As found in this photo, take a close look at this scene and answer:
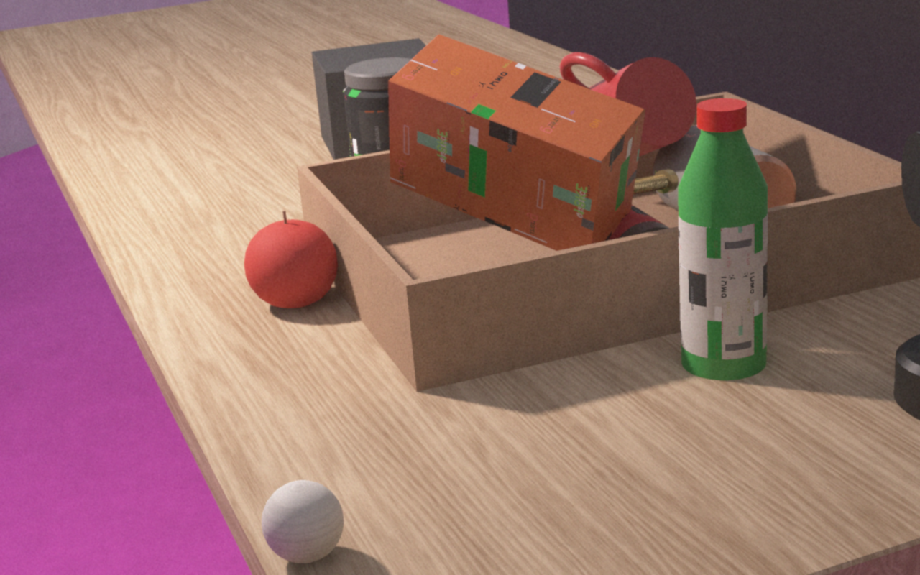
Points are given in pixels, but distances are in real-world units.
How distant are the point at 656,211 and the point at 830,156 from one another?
0.513 feet

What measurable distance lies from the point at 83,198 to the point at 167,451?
0.90 meters

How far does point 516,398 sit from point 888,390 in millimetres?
230

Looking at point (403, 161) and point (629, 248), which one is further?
point (403, 161)

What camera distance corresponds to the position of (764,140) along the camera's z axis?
3.929 ft

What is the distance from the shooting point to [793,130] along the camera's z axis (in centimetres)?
114.9

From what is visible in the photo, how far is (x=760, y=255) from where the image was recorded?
864 mm

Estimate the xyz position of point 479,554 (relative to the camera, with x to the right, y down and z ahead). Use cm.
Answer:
(1.0, 13.9, 72.4)

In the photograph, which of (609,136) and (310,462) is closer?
(310,462)

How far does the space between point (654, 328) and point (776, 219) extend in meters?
0.11

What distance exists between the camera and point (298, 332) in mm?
1014

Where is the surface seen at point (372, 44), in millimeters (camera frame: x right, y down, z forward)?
(-93, -257, 1474)

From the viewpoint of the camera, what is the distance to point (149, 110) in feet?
5.51

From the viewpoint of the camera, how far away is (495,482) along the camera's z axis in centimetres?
79.1

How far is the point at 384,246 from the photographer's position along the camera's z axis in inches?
45.65

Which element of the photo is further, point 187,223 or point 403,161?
point 187,223

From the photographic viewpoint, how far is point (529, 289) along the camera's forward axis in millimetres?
911

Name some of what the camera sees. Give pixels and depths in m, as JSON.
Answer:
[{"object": "box", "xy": [513, 144], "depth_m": 0.948}, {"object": "ball", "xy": [302, 522], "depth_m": 0.706}]
